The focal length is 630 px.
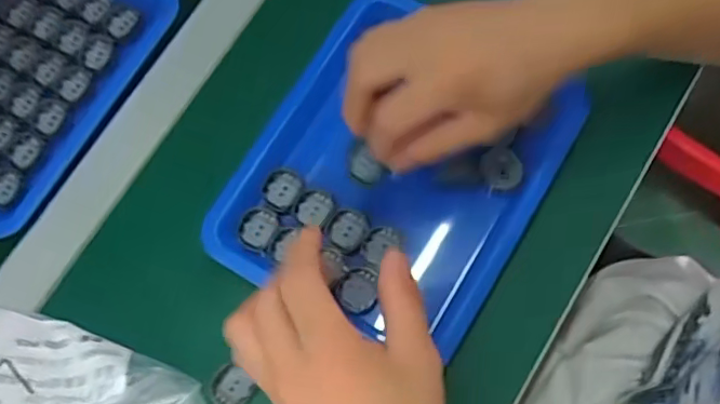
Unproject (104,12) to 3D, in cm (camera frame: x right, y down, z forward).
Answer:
(-19.6, -14.5, 48.5)

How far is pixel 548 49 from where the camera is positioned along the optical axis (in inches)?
13.15

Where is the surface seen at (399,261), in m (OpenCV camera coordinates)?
(0.020, 0.030, 0.315)

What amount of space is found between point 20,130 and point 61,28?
8.5 centimetres

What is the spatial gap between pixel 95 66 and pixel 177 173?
0.328 ft

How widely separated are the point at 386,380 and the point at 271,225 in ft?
0.547

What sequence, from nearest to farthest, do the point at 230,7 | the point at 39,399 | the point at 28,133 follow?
the point at 39,399 < the point at 28,133 < the point at 230,7

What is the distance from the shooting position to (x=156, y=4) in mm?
469

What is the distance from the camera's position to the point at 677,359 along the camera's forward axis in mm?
413

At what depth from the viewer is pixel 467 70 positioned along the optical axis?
1.075ft

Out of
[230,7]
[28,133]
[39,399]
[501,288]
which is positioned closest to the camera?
[39,399]

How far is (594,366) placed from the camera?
0.464 m

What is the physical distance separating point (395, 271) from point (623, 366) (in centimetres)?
24.4

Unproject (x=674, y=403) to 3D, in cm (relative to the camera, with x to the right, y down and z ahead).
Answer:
(19.3, 12.4, 38.3)

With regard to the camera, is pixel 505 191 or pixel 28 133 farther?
pixel 28 133

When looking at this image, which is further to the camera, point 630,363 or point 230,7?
point 230,7

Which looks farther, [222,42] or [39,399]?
[222,42]

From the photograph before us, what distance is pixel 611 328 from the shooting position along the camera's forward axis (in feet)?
1.573

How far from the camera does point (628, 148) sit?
41.4 centimetres

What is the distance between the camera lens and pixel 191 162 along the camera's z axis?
47.3 centimetres

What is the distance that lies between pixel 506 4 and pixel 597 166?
0.129 meters

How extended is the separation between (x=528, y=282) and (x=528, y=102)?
0.118 meters

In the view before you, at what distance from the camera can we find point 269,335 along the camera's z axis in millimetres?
291
